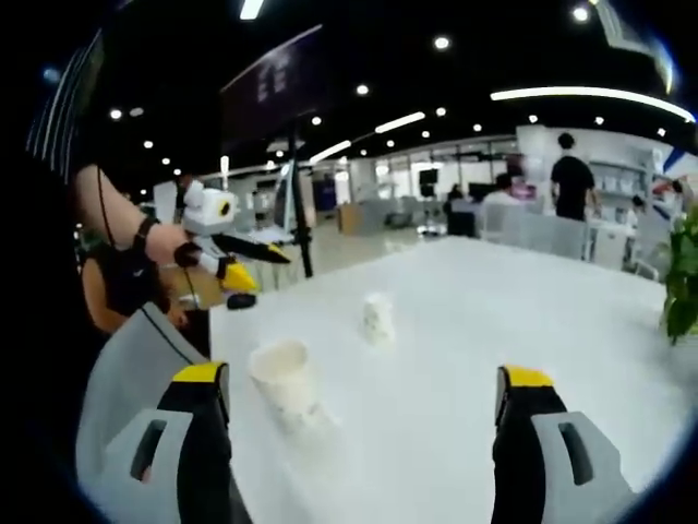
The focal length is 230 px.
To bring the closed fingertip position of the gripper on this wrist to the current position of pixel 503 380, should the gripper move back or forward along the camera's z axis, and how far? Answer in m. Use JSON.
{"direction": "back", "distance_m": 0.049}

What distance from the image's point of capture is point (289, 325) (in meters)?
0.486

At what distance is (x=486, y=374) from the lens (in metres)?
0.284

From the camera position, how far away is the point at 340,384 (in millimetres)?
311

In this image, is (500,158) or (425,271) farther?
(500,158)

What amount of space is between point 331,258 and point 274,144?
326.0 centimetres

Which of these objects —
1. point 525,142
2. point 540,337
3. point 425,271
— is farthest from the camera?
point 525,142

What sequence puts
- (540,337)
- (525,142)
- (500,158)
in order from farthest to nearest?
(500,158)
(525,142)
(540,337)

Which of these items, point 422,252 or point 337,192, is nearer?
point 422,252

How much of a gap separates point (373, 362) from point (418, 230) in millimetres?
5057

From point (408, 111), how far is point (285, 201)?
444.3 centimetres

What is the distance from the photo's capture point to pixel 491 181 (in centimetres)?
444.7

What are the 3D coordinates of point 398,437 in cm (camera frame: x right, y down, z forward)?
(4.4, 20.1, 21.4)

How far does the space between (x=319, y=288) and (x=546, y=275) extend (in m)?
0.748

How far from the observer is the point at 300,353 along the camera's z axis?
24.4 cm

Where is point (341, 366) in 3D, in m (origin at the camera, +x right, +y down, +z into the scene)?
(-0.032, 0.166, 0.354)

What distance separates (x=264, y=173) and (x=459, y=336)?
18.997 feet

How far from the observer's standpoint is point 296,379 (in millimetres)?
199

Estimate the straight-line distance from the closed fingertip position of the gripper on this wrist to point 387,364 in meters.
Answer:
0.246

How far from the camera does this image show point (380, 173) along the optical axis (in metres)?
4.956

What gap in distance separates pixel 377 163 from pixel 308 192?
177.7 centimetres

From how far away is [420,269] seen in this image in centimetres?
77.2

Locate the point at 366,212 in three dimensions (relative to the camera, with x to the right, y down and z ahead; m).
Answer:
(0.130, -1.207, 5.172)

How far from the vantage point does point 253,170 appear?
4.902 m

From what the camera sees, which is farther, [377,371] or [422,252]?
[422,252]

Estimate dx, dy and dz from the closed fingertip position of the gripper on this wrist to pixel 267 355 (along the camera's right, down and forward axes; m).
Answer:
(-0.120, 0.049, 0.111)

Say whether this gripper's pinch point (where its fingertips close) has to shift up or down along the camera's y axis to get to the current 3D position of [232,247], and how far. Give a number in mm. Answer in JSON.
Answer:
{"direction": "up", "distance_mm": 85}
